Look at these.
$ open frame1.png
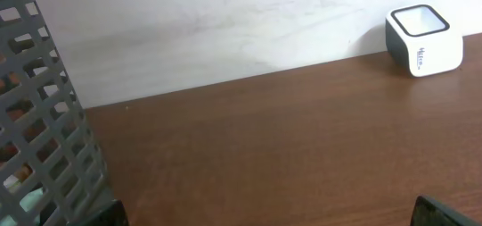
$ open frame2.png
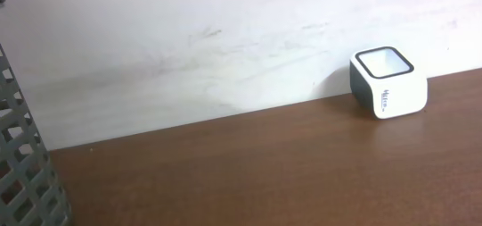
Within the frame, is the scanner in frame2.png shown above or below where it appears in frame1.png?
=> below
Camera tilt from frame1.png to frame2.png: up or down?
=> up
